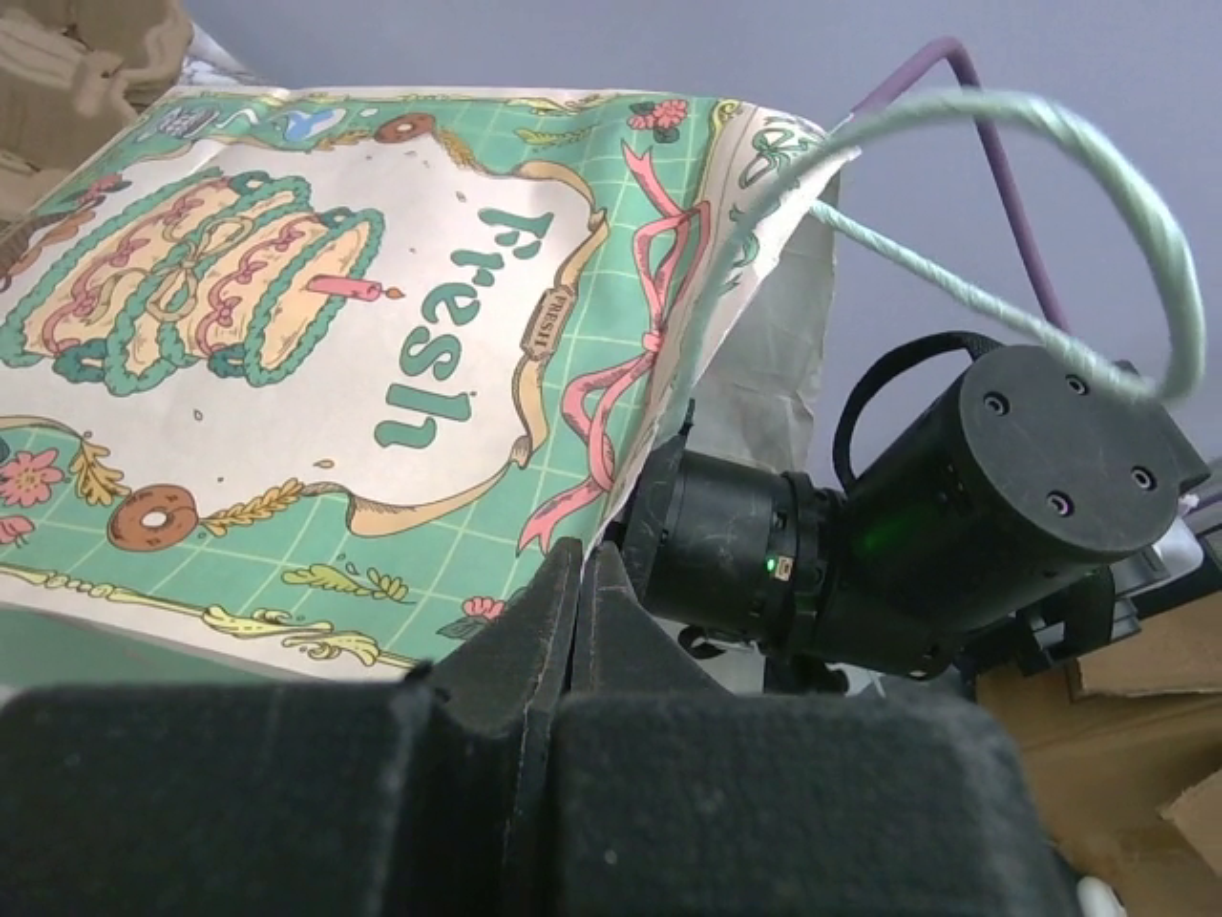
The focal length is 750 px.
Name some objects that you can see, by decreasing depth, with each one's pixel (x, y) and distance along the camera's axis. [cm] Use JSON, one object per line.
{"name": "cardboard box", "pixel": [1121, 747], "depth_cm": 54.6}
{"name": "cardboard box", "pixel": [73, 75], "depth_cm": 34.9}

